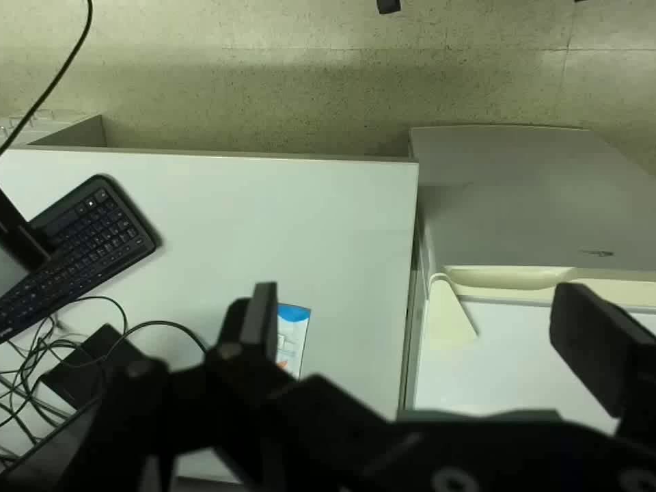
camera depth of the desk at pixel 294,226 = 86.5 cm
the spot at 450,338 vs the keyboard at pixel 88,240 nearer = The spot at 450,338
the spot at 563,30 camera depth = 136.7 cm
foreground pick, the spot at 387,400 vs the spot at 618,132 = The spot at 387,400
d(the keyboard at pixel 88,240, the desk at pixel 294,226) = 39.3 cm
